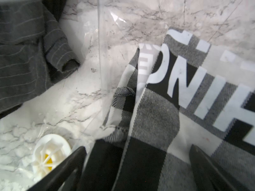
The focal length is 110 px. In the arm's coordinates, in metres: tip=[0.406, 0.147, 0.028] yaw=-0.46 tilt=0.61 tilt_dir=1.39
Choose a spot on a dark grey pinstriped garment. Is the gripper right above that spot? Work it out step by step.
Dark grey pinstriped garment: at (19, 49)
Going straight down, the gripper lands at: (143, 145)
Error right in the image ≈ -0.136 m
Error up in the image ≈ 0.098 m
Image right, in the arm's axes = (cos(yaw), sin(yaw)) = (cos(-0.46), sin(-0.46)) = (0.896, -0.444)
Image up, in the arm's axes = (-sin(yaw), cos(yaw)) = (0.444, 0.896)
Move = error right * image right + error up * image up = -0.136 * (0.896, -0.444) + 0.098 * (0.444, 0.896) = (-0.078, 0.148) m
Target = tip + move = (0.406, 0.147) + (-0.078, 0.148) = (0.328, 0.295) m
Length of the move = sqrt((-0.078)^2 + 0.148^2) = 0.167 m
Lined up (within 0.02 m)? 0.167 >= 0.02, so no
